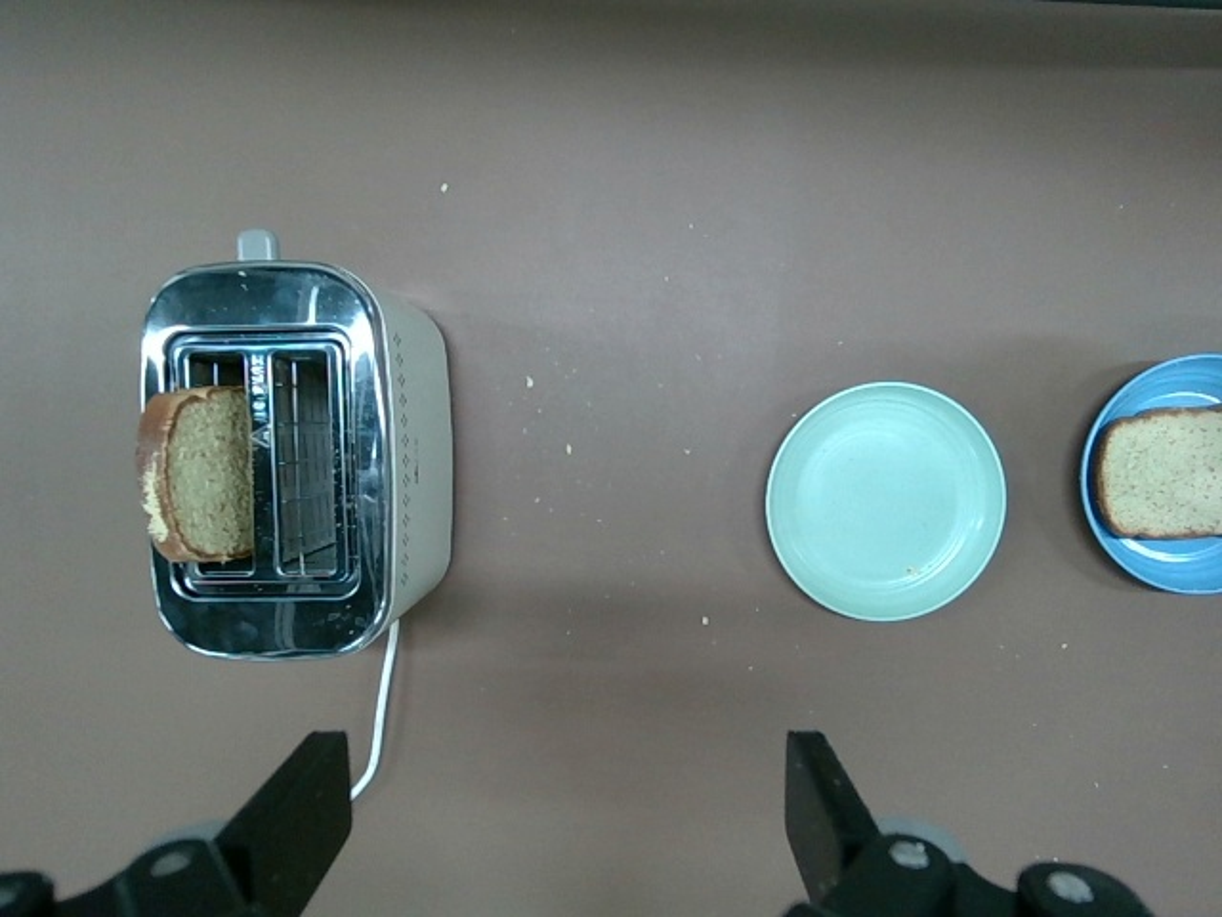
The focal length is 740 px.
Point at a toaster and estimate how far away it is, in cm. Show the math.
Location: (337, 362)
Edges: (296, 262), (296, 656)
Size in the image = 656 - 262 = 394 px
Physical size ≈ 24.3 cm
Distance = focal length * physical size / size in the image = 740 * 24.3 / 394 = 45.6 cm
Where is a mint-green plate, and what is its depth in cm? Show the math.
Location: (884, 505)
Edges: (766, 501), (1005, 501)
Size in the image = 1005 - 766 = 239 px
Physical size ≈ 19.9 cm
Distance = focal length * physical size / size in the image = 740 * 19.9 / 239 = 61.6 cm
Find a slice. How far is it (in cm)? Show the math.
Location: (193, 449)
Edges: (191, 389), (198, 561)
Size in the image = sqrt((198 - 191)^2 + (561 - 389)^2) = 172 px
Physical size ≈ 10.1 cm
Distance = focal length * physical size / size in the image = 740 * 10.1 / 172 = 43.5 cm
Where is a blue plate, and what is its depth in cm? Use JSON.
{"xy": [1186, 568], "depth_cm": 61.8}
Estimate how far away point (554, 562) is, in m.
0.640
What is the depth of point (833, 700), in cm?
64.4
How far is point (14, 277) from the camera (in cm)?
63.0
